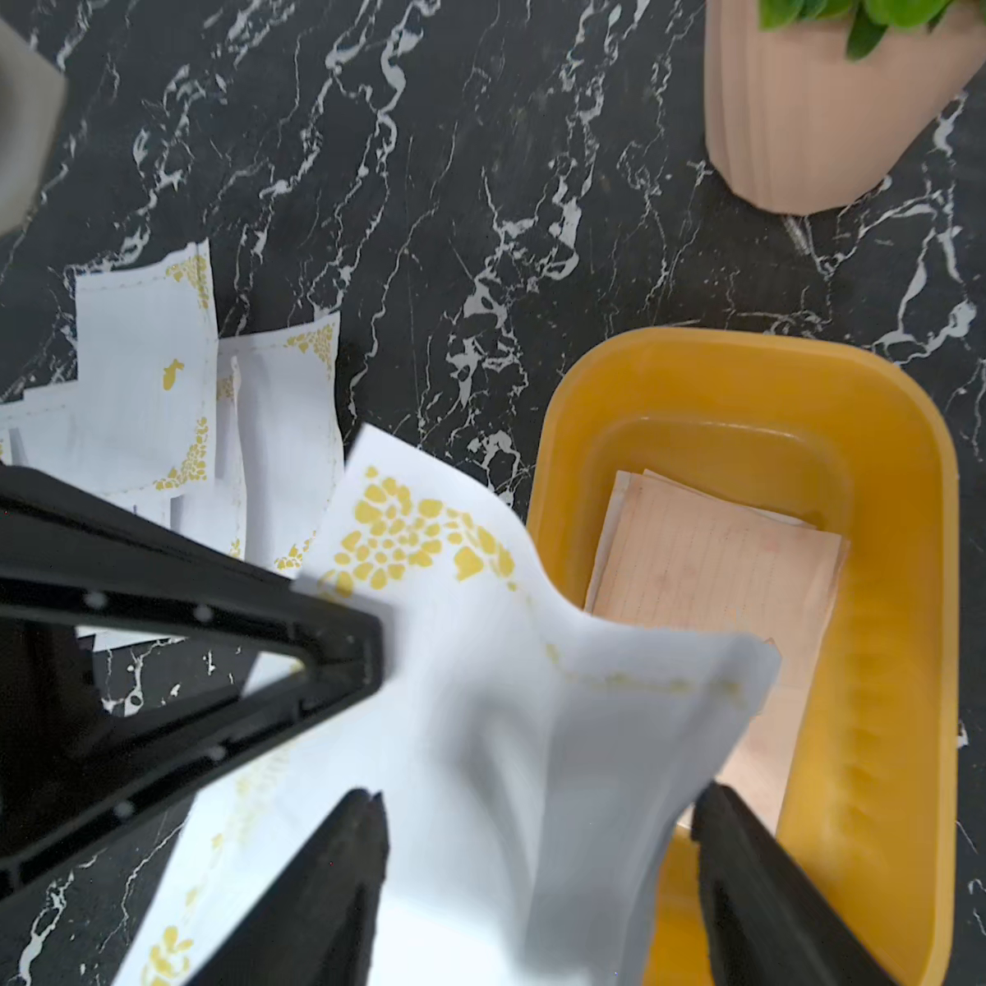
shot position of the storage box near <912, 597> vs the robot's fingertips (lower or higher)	Higher
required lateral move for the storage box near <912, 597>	Right
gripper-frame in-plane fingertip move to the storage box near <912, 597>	148 millimeters right, 44 millimeters down
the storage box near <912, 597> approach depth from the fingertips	121 millimeters
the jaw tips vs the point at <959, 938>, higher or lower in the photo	Higher
